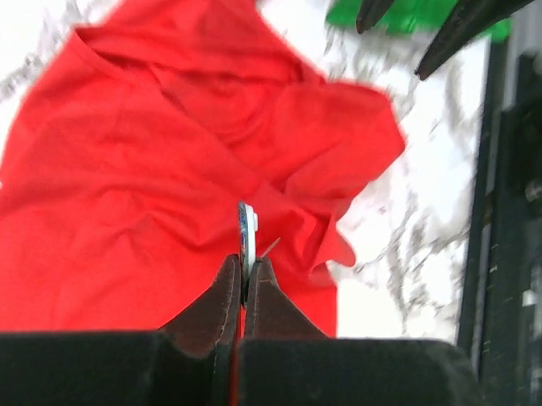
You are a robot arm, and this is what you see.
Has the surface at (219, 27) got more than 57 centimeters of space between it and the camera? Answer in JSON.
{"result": false}
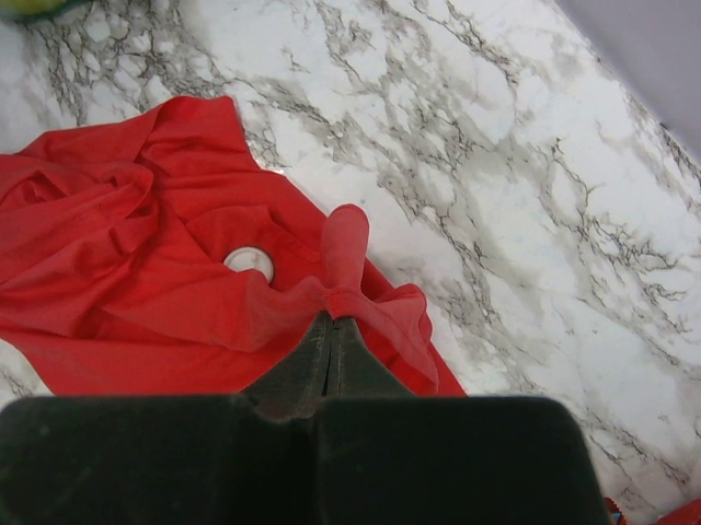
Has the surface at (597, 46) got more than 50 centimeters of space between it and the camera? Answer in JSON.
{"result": false}
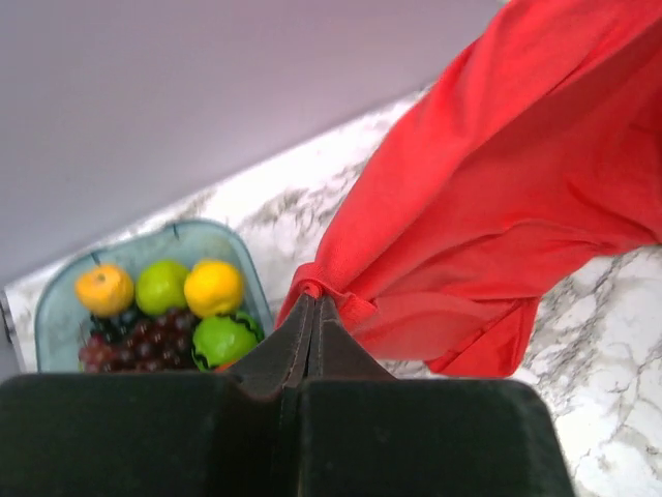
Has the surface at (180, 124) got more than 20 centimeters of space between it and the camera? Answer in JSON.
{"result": true}
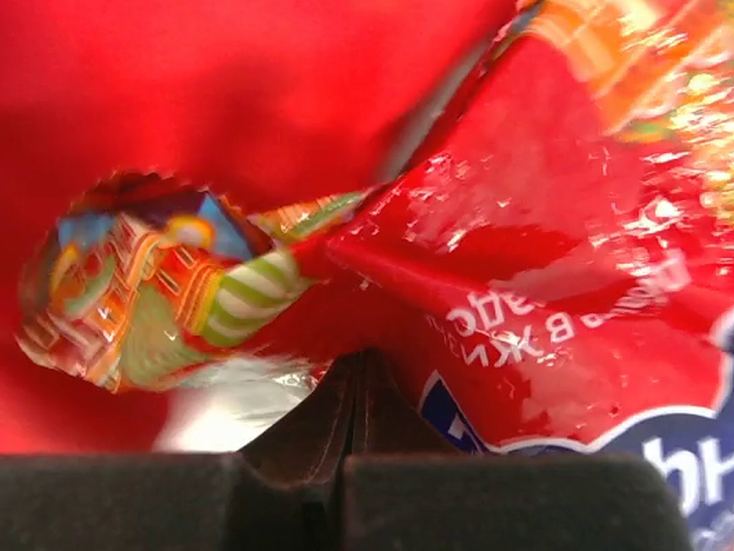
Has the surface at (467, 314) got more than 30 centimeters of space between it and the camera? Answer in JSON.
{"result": false}
